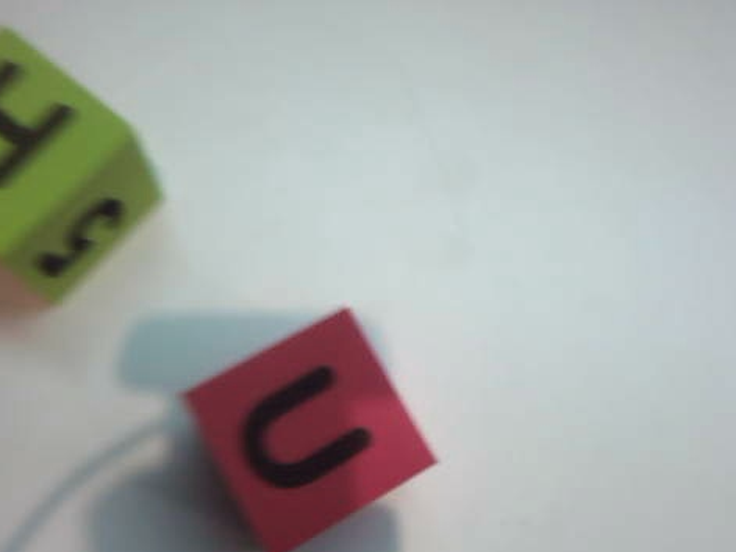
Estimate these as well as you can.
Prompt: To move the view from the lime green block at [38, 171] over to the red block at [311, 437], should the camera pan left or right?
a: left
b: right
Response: b

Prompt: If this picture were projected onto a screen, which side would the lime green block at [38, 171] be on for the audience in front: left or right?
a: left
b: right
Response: a

